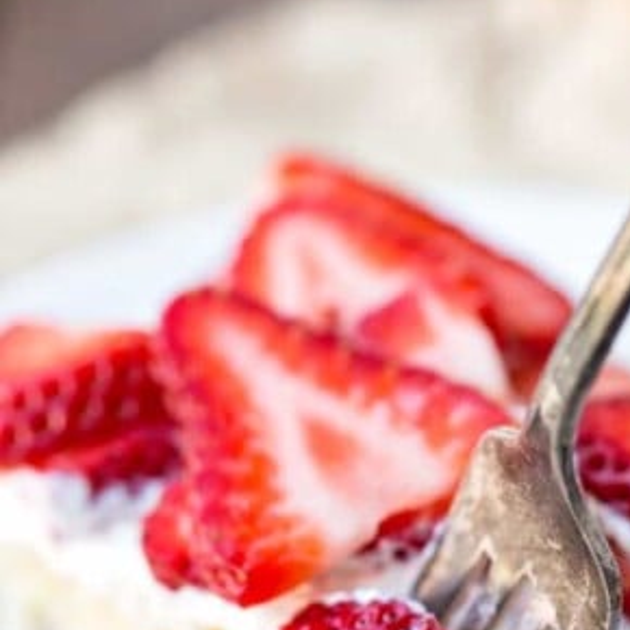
Would you mind estimating how wide the red strawberry located at <300, 444> is? About 3 centimetres
